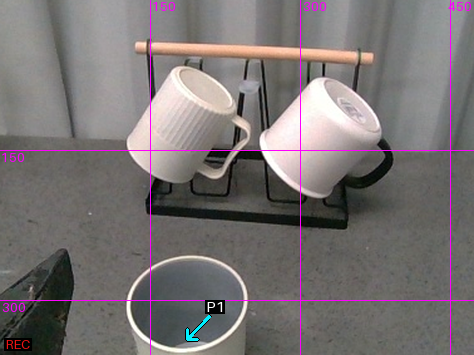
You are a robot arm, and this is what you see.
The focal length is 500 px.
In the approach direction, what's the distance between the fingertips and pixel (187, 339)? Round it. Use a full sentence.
For the fingertips to be even with pixel (187, 339), the arm must advance 8 inches.

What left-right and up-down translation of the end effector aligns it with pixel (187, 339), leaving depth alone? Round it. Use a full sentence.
In the plane perpendicular to the gripper's axis, the tool must move to align with pixel (187, 339) by 2 inches to the left and 11 inches down.

